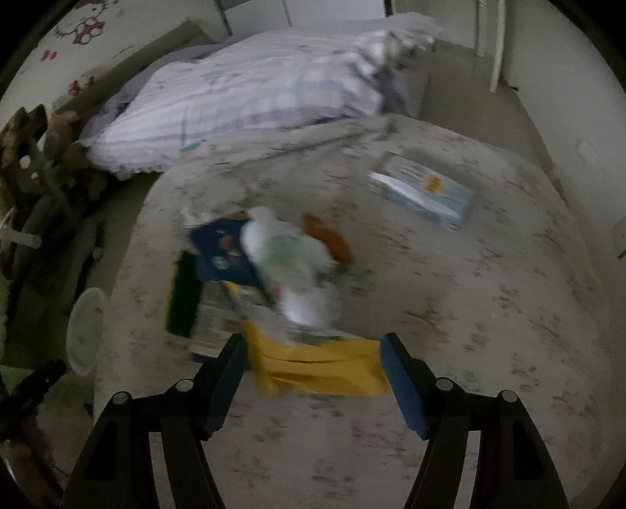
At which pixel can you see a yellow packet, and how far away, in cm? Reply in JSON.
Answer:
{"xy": [321, 368], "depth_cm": 17.1}

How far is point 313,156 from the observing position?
30.2 centimetres

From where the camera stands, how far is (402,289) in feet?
0.730

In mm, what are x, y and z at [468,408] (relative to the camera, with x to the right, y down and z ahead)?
(50, 43, 58)

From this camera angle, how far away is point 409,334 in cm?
20.3

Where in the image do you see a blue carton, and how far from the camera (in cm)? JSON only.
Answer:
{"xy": [219, 251], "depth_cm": 20.2}

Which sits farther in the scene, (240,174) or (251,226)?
(240,174)

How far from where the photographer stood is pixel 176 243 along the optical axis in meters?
0.306

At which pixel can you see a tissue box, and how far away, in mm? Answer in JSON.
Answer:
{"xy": [423, 192], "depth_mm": 230}

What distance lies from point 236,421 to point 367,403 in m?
0.124

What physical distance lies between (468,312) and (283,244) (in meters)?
0.187

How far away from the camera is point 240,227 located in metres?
0.216

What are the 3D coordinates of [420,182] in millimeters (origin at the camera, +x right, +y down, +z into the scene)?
(117, -102, 234)

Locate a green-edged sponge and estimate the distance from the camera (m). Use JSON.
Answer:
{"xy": [184, 298], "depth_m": 0.203}

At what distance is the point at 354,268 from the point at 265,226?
9.8cm

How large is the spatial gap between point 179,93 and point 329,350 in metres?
0.673

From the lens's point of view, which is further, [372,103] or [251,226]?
[372,103]

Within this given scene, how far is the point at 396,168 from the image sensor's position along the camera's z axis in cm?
24.4

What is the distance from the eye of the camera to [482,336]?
18.7 centimetres

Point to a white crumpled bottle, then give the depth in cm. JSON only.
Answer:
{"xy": [290, 266], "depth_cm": 19.0}

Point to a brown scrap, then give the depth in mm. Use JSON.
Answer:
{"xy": [329, 239], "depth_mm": 239}

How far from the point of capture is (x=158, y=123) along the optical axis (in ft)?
1.444
